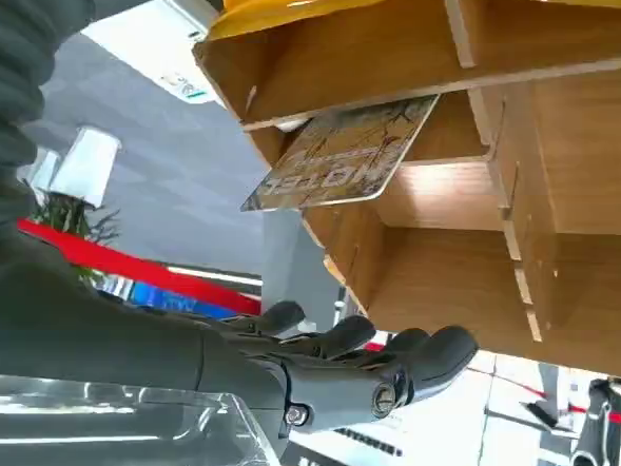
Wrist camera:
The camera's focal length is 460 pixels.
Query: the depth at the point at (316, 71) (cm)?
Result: About 16.4 cm
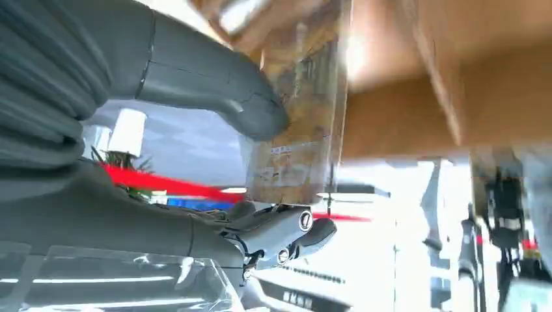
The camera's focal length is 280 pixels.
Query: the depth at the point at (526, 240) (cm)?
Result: About 150.6 cm
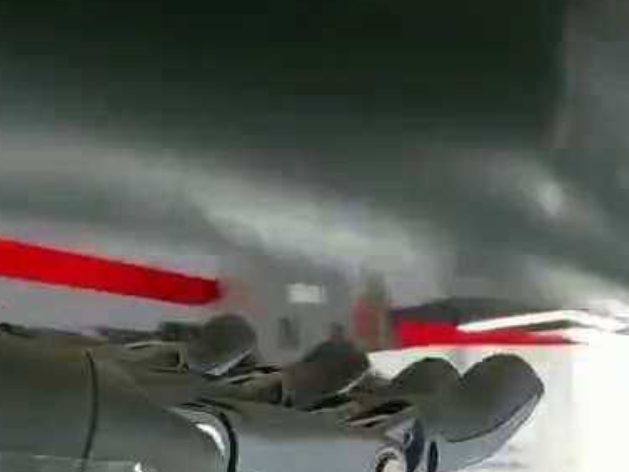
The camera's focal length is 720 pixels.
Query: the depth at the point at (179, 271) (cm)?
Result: About 113.8 cm
